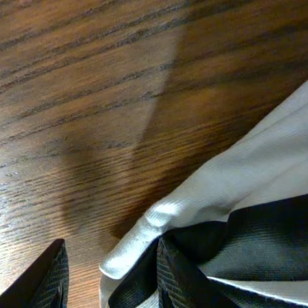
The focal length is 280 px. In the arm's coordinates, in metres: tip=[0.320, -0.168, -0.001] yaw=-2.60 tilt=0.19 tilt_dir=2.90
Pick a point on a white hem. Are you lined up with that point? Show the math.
White hem: at (131, 252)
Going straight down, the gripper lands at: (110, 240)
Error right in the image ≈ 0.006 m
Error up in the image ≈ -0.001 m
Image right, in the arm's axes = (cos(yaw), sin(yaw)) = (cos(-2.60), sin(-2.60)) = (-0.857, -0.516)
Image up, in the arm's axes = (-sin(yaw), cos(yaw)) = (0.516, -0.857)
Move = error right × image right + error up × image up = 0.006 × (-0.857, -0.516) + (-0.001) × (0.516, -0.857) = (-0.006, -0.002) m
New position = tip + move = (0.320, -0.168) + (-0.006, -0.002) = (0.314, -0.170) m
Length of the move = √((-0.006)² + (-0.002)²) = 0.006 m
Lined up (within 0.02 m)? 0.006 < 0.02, so yes
